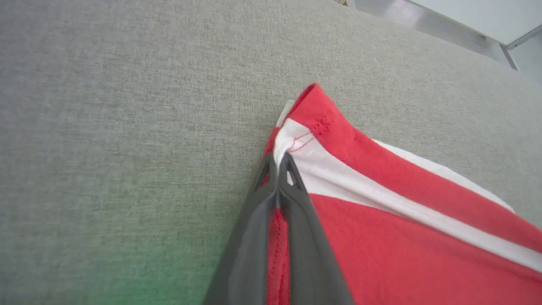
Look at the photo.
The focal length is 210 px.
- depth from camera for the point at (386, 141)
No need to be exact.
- 14cm
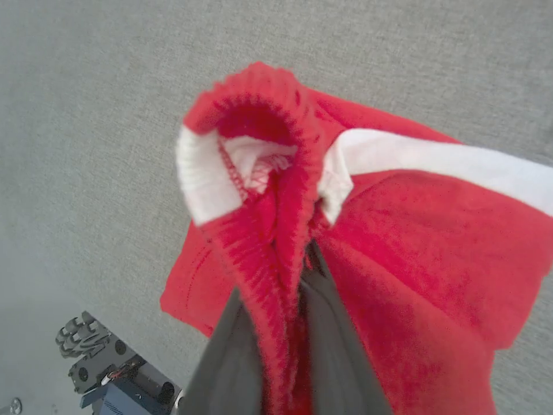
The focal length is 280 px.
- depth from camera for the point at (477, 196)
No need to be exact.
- 13cm
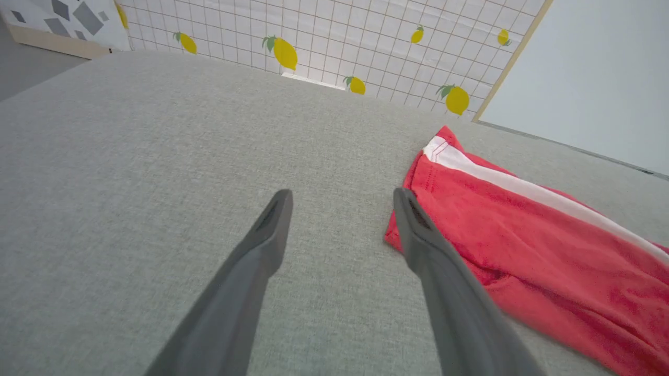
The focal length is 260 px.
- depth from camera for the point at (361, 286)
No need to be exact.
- 17cm
